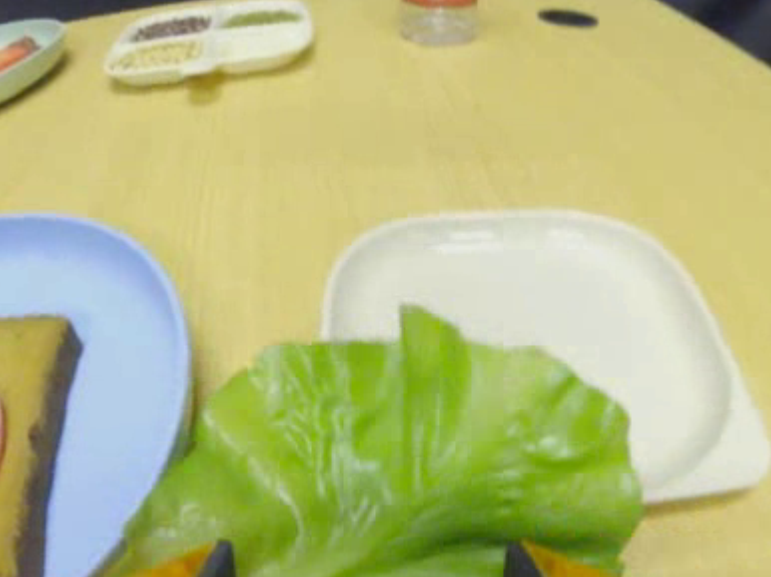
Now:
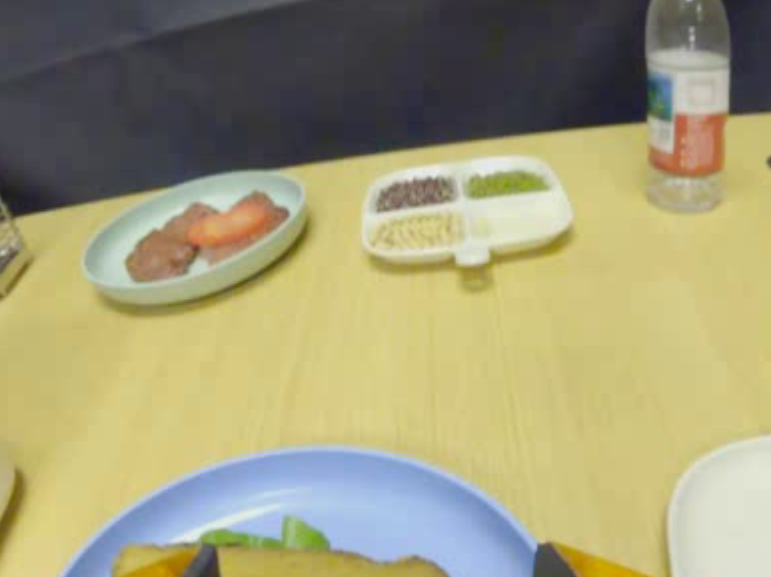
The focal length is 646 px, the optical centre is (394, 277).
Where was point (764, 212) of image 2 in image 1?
[519, 50]
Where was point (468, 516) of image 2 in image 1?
[118, 268]
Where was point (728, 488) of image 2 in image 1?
[405, 257]
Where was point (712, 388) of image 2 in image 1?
[412, 177]
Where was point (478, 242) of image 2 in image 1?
[210, 60]
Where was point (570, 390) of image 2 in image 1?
[262, 177]
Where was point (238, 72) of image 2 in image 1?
out of view
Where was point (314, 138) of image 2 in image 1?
out of view
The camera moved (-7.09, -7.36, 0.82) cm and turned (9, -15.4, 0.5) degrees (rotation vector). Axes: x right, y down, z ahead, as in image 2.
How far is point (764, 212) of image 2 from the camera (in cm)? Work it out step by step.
Same point in image 1: (519, 50)
Lens distortion: too large to triangulate
Depth ≈ 44.5 cm
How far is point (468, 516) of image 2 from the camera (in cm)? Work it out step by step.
Same point in image 1: (118, 268)
Lens distortion: too large to triangulate
Depth ≈ 23.7 cm
